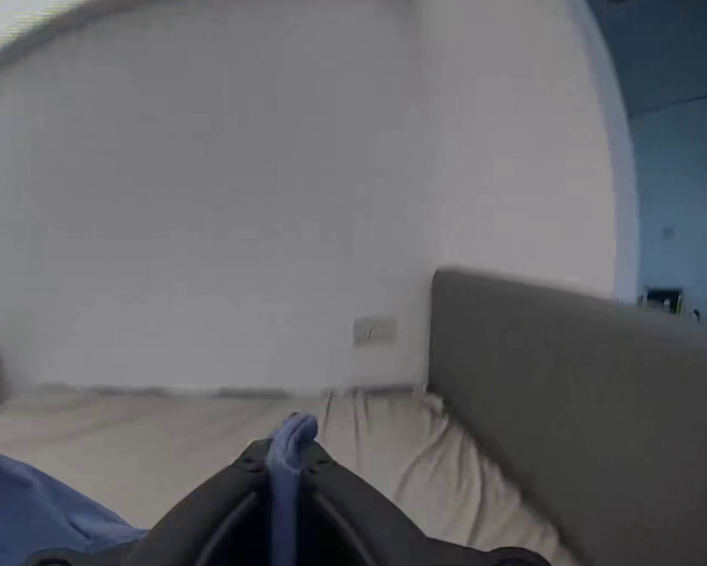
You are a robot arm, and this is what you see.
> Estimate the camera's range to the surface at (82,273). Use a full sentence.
The surface at (82,273) lies at roughly 1.043 meters from the camera.
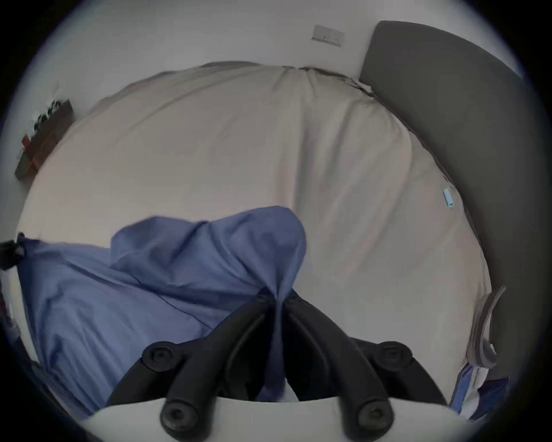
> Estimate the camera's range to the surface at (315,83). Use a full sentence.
The surface at (315,83) lies at roughly 0.479 meters from the camera.
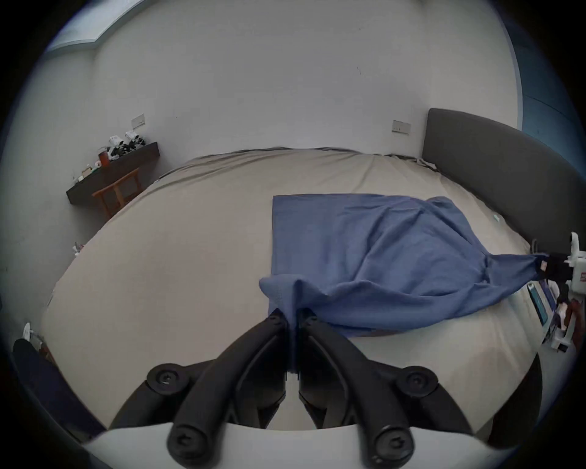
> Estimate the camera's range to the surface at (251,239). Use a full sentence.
The surface at (251,239) lies at roughly 0.370 meters from the camera.
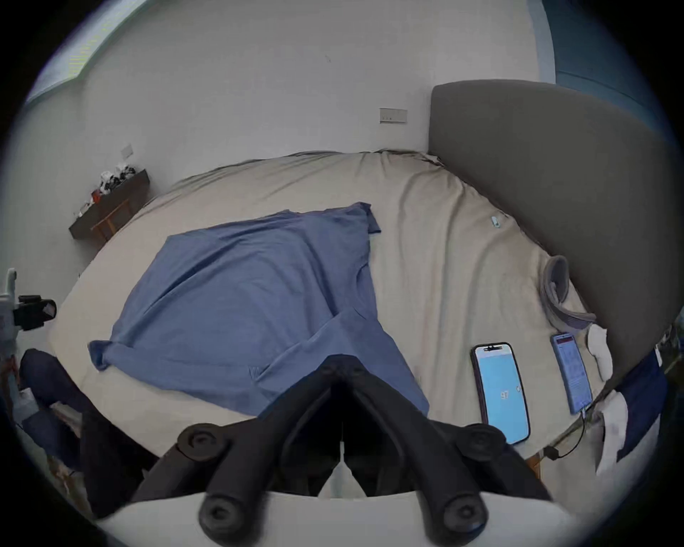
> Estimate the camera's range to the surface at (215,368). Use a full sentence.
The surface at (215,368) lies at roughly 0.235 meters from the camera.
